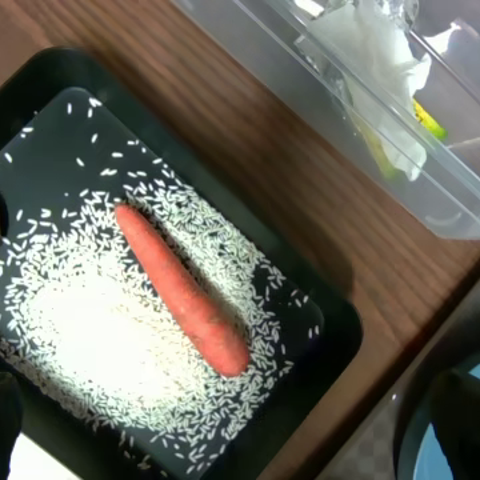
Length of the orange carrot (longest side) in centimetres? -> 13.5
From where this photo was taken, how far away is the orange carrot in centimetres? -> 27.7
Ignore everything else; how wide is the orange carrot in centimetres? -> 2.3
